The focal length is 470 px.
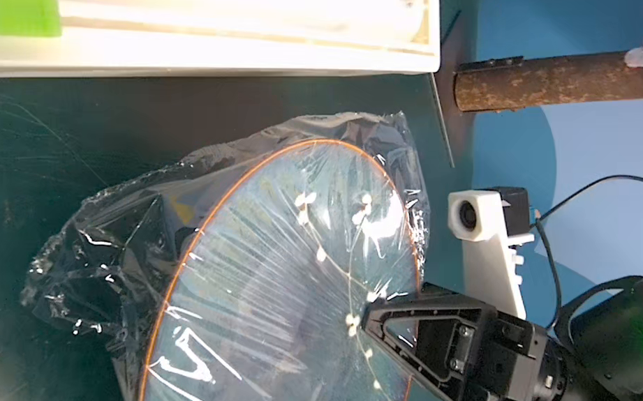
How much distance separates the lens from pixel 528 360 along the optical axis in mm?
310

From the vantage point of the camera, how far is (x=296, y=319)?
23.4 cm

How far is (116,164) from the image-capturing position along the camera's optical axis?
225 mm

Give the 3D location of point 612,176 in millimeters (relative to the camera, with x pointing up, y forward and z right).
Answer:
(34, 662, 381)

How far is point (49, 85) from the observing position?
0.193 metres

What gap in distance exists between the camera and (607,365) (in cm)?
34.5

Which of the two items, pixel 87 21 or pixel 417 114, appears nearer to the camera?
pixel 87 21

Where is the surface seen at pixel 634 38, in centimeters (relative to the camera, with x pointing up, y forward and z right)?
(20.2, 63.3, 40.5)

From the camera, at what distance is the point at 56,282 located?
0.204 m

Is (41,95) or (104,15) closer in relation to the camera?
(104,15)

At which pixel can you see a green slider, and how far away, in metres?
(10, 12), 0.108 metres

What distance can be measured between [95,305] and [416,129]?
385mm

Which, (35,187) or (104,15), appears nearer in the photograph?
(104,15)

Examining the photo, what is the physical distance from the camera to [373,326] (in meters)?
0.300

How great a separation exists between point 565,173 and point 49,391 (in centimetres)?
67.5

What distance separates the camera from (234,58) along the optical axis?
19.3cm

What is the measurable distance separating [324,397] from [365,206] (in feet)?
0.316

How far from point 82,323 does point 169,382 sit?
0.073 meters
